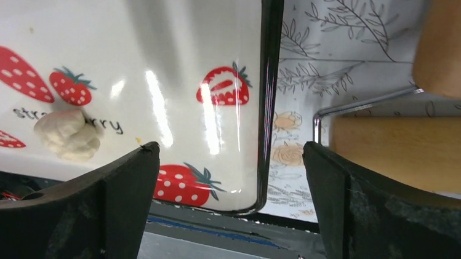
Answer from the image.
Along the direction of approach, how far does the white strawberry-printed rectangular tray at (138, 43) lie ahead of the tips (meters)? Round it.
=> about 0.05 meters
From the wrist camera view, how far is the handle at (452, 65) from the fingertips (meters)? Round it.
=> about 0.10 meters
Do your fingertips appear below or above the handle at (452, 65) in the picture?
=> below
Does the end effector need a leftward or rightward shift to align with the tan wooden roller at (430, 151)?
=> right
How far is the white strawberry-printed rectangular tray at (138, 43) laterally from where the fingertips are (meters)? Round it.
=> left: 0.05 meters
